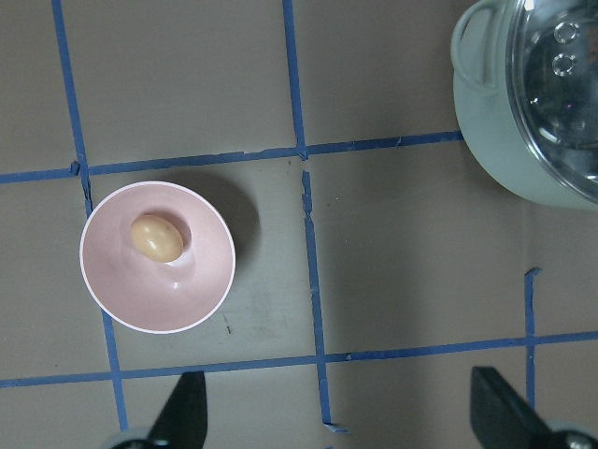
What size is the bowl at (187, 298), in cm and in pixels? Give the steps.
Real size ≈ 14.8 cm
Opposite edges: (79, 257), (234, 257)
Size in pixels = 234 − 79 = 155 px
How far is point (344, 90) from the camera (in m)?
0.457
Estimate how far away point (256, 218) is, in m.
0.478
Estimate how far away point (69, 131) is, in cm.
46.7
